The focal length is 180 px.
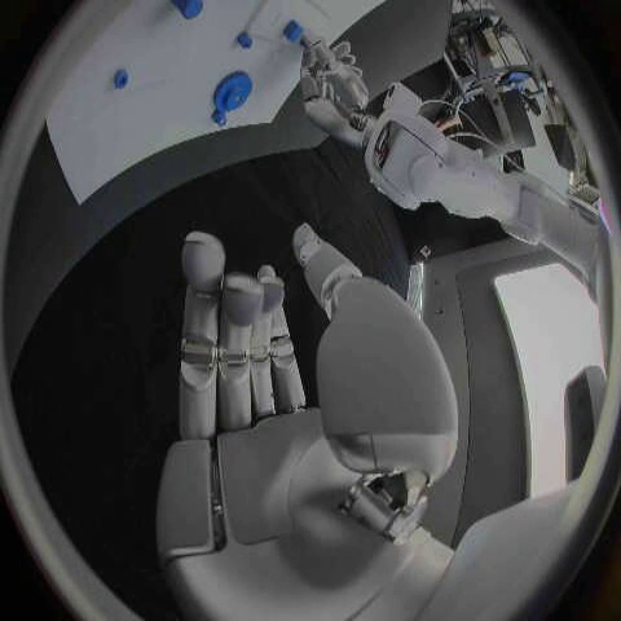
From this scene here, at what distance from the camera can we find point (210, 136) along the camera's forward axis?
22.3 cm

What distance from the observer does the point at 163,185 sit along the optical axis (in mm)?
231

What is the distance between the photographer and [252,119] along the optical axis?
25.5 cm

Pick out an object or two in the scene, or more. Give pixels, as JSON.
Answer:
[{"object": "board", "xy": [117, 144]}]

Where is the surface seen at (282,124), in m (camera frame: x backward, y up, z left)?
(-0.347, 0.381, 0.060)

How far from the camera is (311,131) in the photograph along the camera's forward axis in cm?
47.3

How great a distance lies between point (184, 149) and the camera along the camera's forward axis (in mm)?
201

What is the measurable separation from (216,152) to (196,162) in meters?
0.049

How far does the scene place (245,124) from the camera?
25.5 cm

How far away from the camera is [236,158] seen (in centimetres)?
35.4

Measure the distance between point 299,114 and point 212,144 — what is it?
24.1 centimetres

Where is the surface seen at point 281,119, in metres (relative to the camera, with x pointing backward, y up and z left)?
(-0.321, 0.369, 0.060)

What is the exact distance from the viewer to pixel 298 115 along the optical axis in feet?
1.126
